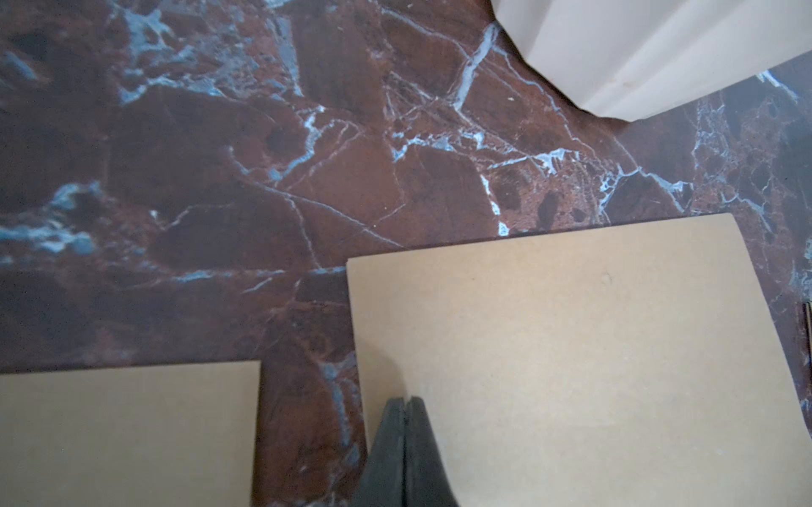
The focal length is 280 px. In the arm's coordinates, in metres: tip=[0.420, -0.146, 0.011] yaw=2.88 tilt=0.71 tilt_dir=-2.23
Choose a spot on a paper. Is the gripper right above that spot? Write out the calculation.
Paper: pixel (588, 352)
Spot straight below the gripper: (402, 410)
Gap right in the picture ≈ 0.083 m
Gap up in the picture ≈ 0.014 m
Picture right, in the arm's axes = (cos(yaw), sin(yaw)) = (cos(2.88), sin(2.88)) = (-0.966, 0.259)
Picture up, in the arm's axes = (-sin(yaw), cos(yaw)) = (-0.259, -0.966)
Move = gap right * picture right + gap up * picture up = 0.083 * (-0.966, 0.259) + 0.014 * (-0.259, -0.966) = (-0.084, 0.008) m
Goal = tip + move = (0.420, -0.146) + (-0.084, 0.008) = (0.336, -0.138) m
Distance to move = sqrt((-0.084)^2 + 0.008^2) = 0.084 m
Lined up (within 0.02 m)? 0.084 >= 0.02, so no
